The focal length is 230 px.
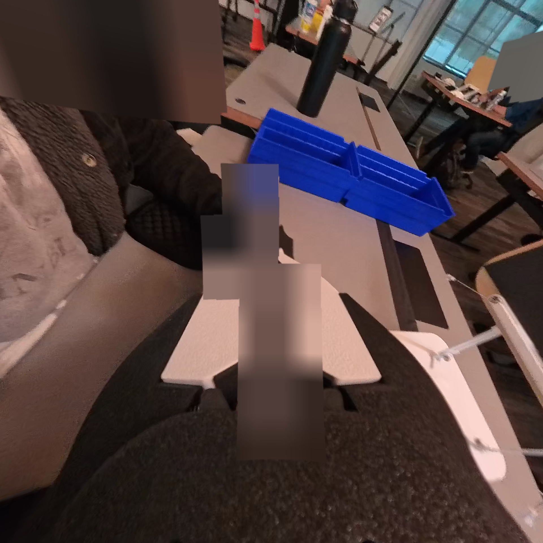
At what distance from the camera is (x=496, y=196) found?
11.642 ft

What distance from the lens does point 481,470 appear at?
34.5 cm

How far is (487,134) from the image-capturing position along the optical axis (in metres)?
2.767

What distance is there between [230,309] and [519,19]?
8801 mm

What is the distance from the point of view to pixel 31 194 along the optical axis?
217mm

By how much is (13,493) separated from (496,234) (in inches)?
152.74

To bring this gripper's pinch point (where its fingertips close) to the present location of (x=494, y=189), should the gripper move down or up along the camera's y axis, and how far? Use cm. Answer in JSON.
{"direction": "up", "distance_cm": 133.7}

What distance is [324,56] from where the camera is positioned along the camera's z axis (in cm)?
71.7

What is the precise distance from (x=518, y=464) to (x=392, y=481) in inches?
22.54

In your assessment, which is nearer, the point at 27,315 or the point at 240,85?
the point at 27,315

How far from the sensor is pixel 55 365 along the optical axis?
27.0 centimetres

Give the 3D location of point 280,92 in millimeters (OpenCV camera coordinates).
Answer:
(37, -717, 915)

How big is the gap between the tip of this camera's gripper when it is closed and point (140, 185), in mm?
422

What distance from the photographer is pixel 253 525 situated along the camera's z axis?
38 mm

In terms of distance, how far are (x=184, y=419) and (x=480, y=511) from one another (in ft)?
0.197

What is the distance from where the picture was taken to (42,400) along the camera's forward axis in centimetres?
24.9

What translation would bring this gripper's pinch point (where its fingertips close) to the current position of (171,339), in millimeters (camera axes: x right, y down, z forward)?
(-33, 31, -69)

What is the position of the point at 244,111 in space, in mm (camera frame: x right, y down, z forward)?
(-84, -491, 700)

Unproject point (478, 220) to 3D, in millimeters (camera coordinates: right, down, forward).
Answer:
(1880, -464, 2070)

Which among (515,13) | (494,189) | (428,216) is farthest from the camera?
(515,13)

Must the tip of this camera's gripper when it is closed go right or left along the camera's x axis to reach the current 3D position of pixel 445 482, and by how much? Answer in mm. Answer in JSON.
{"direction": "right", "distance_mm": 33}

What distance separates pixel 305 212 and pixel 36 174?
49.6 centimetres

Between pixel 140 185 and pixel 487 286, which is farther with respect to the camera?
pixel 140 185

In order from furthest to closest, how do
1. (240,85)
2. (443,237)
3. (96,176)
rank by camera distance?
(443,237) → (240,85) → (96,176)

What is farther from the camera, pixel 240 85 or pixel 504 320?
pixel 240 85

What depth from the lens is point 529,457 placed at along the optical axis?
117.0 cm

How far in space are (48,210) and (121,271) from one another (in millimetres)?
138
